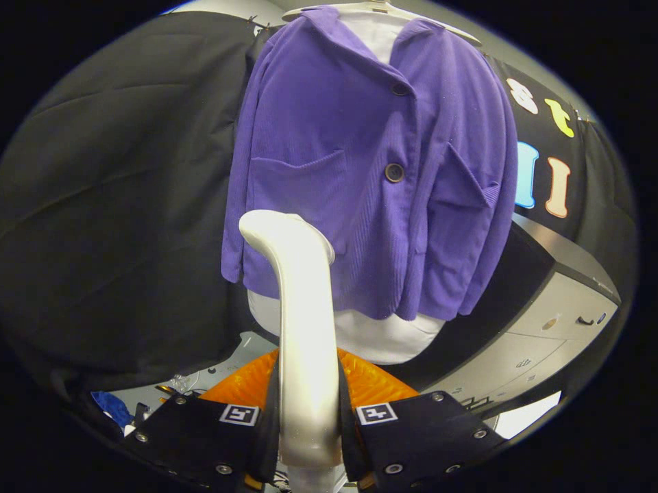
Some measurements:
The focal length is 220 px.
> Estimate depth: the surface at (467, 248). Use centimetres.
about 24.3 centimetres
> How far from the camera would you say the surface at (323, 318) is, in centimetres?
about 11.6 centimetres
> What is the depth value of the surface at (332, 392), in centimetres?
about 8.6 centimetres
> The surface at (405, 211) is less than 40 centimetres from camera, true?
yes
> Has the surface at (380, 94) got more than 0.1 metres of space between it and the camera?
yes
